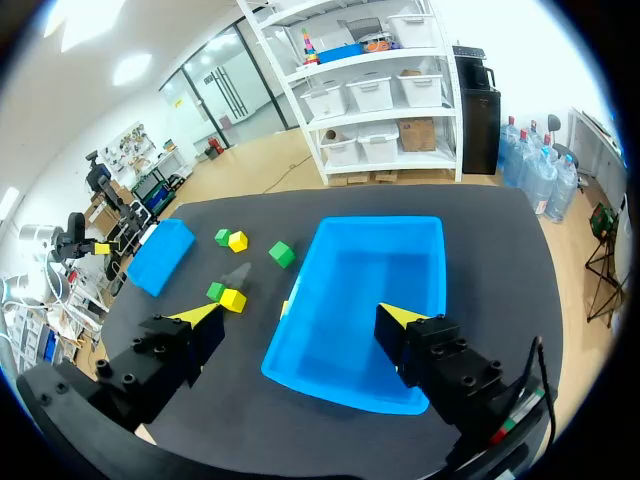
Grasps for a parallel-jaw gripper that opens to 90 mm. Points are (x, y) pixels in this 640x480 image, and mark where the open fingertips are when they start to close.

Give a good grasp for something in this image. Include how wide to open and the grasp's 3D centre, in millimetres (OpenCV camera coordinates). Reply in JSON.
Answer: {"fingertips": [[273, 267], [294, 247]], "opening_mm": 52, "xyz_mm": [-42, 44, 380]}

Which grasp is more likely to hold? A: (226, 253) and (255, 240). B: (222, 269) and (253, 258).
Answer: A

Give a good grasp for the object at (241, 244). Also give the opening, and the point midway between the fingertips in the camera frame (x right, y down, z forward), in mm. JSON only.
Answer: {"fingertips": [[231, 259], [252, 231]], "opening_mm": 81, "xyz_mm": [-142, 27, 451]}

